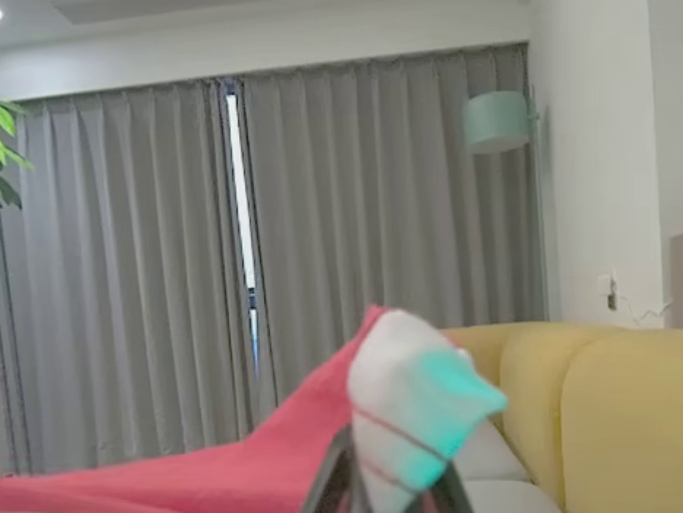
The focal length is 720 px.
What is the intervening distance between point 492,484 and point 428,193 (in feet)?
7.837

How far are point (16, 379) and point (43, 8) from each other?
6.106 feet

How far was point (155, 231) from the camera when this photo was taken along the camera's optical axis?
3.903 m

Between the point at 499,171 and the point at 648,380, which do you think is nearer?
the point at 648,380

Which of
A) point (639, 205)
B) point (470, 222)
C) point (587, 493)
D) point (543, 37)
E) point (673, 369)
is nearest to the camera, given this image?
point (673, 369)

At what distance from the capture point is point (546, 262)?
352.3 cm

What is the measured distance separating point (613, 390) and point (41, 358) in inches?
135.48

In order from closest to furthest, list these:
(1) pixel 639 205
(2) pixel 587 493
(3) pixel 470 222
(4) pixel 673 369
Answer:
(4) pixel 673 369, (2) pixel 587 493, (1) pixel 639 205, (3) pixel 470 222

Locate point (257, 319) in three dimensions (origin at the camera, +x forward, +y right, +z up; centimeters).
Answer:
(379.4, -43.7, -33.2)

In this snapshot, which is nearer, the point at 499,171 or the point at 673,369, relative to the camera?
the point at 673,369

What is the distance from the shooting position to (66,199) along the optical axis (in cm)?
398.2

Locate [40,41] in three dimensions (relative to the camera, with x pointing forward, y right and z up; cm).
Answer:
(407.2, -156.7, 109.8)

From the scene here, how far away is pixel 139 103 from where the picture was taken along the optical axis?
4004 millimetres

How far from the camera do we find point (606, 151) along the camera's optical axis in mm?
2287

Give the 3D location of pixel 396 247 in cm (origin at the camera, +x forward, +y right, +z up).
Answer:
(374.1, 28.2, 3.8)

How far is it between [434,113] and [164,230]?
1.515 meters

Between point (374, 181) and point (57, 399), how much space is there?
2.032 m

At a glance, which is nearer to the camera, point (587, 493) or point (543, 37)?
point (587, 493)

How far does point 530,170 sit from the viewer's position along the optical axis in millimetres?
3713

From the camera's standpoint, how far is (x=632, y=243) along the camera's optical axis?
2.009 metres

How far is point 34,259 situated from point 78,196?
16.09 inches

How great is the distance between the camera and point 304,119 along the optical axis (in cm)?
388.5

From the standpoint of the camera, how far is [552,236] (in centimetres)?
331.1
